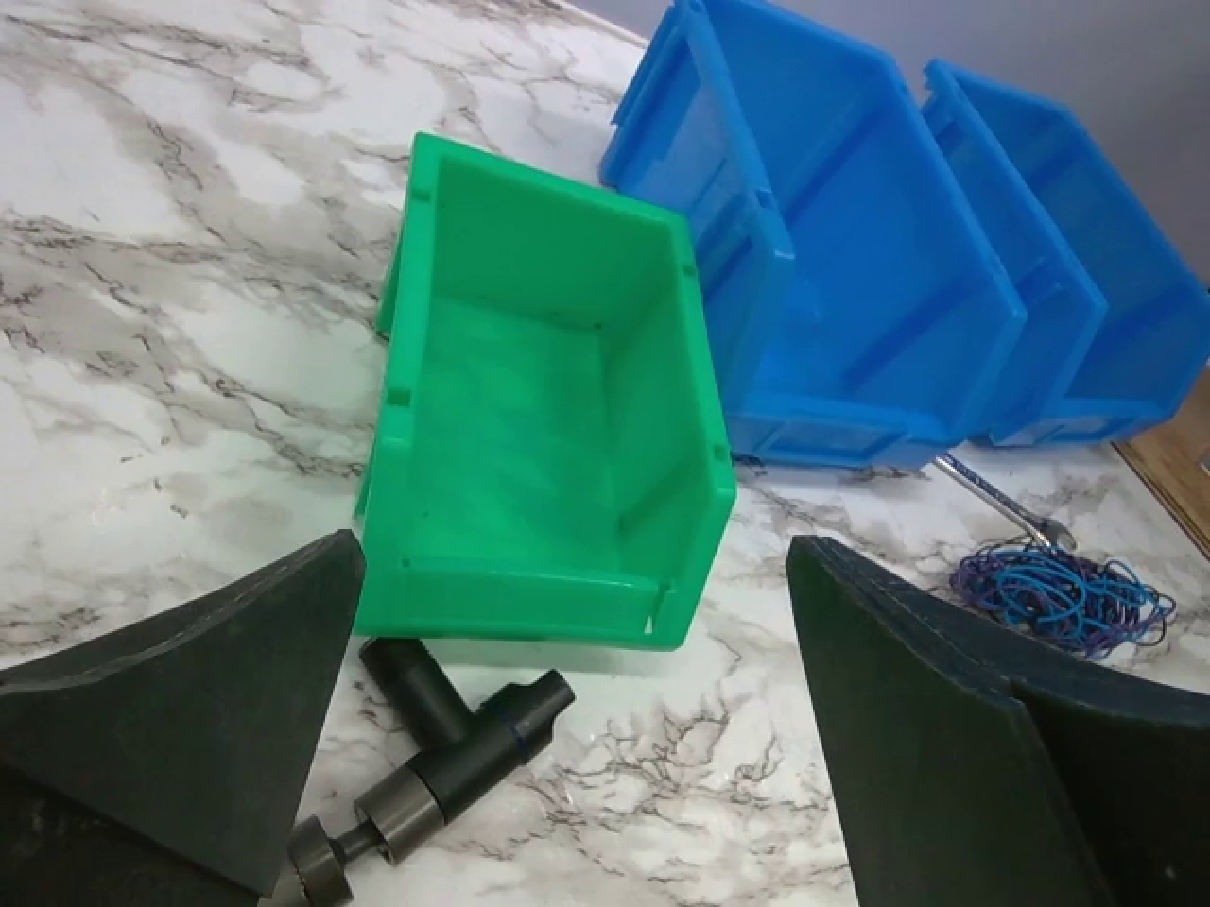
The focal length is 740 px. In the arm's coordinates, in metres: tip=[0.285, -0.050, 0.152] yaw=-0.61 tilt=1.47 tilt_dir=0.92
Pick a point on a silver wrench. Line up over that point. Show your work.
Silver wrench: at (1044, 530)
Going straight down, the gripper lands at: (438, 703)
Gap right in the picture: about 0.363 m
Gap up in the picture: about 0.150 m
Picture right, in the arm's axes = (cos(yaw), sin(yaw)) = (cos(-0.61), sin(-0.61)) = (0.820, -0.573)
Picture up, in the arm's axes = (-sin(yaw), cos(yaw)) = (0.573, 0.820)
Move = gap right * picture right + gap up * picture up = 0.363 * (0.820, -0.573) + 0.150 * (0.573, 0.820) = (0.384, -0.085) m
Target = tip + move = (0.285, -0.050) + (0.384, -0.085) = (0.669, -0.135) m
Distance to move = sqrt(0.384^2 + (-0.085)^2) = 0.393 m
Lined up already (within 0.02 m)? 0.393 >= 0.02, so no
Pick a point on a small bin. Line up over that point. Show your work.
Small bin: at (549, 490)
Going straight down, the gripper lands at: (438, 703)
Gap right in the picture: about 0.039 m
Gap up in the picture: about 0.099 m
Picture right, in the arm's axes = (cos(yaw), sin(yaw)) = (cos(-0.61), sin(-0.61)) = (0.820, -0.573)
Picture up, in the arm's axes = (-sin(yaw), cos(yaw)) = (0.573, 0.820)
Move = gap right * picture right + gap up * picture up = 0.039 * (0.820, -0.573) + 0.099 * (0.573, 0.820) = (0.089, 0.059) m
Target = tip + move = (0.285, -0.050) + (0.089, 0.059) = (0.374, 0.009) m
Distance to move = sqrt(0.089^2 + 0.059^2) = 0.107 m
Lined up already (within 0.02 m)? 0.107 >= 0.02, so no
